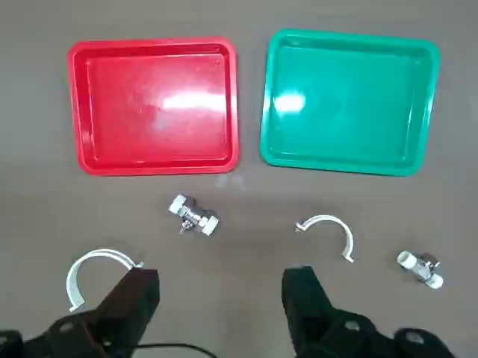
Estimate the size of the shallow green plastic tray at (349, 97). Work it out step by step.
Real span: about 32.9 cm
Edges: (264, 96), (431, 109)
Span in the image = sqrt((431 - 264)^2 + (109 - 96)^2) = 168 px
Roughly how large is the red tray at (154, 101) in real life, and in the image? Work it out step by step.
Real span: about 33.0 cm
Edges: (72, 109), (236, 104)
Span in the image = sqrt((236 - 72)^2 + (109 - 104)^2) = 164 px
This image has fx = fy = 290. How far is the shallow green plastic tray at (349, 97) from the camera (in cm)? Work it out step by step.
Depth = focal length * real span / span in the image = 290 * 32.9 / 168 = 56.8 cm
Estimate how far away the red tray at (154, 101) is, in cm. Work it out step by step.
Depth = focal length * real span / span in the image = 290 * 33.0 / 164 = 58.4 cm
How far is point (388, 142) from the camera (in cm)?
60.0
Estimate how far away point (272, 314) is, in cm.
66.2
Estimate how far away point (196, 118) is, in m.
0.601
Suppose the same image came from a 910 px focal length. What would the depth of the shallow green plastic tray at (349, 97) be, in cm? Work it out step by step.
Depth = focal length * real span / span in the image = 910 * 32.9 / 168 = 178.2 cm
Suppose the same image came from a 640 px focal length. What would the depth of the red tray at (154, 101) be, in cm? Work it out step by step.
Depth = focal length * real span / span in the image = 640 * 33.0 / 164 = 128.8 cm
